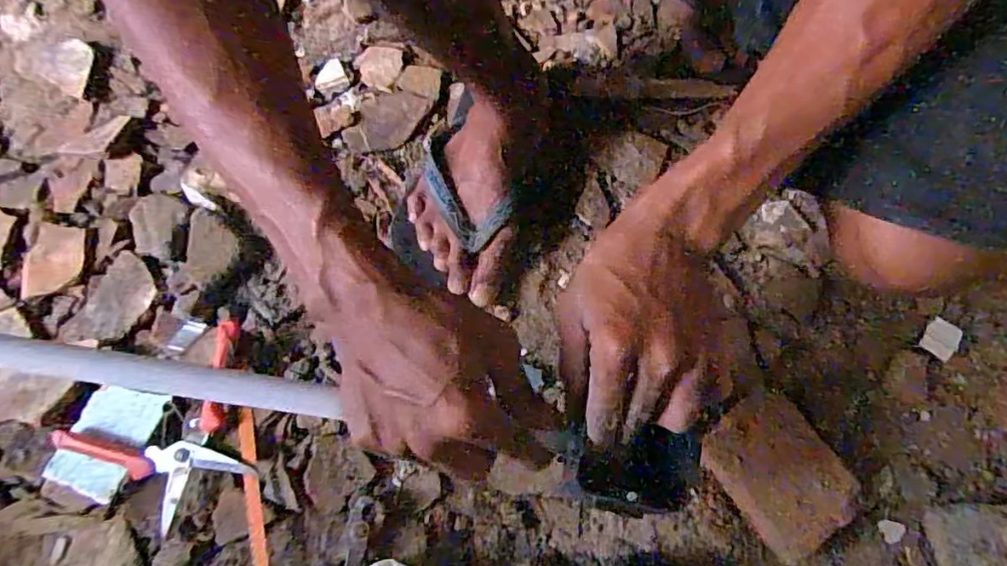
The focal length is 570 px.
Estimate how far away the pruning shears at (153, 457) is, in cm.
48.1
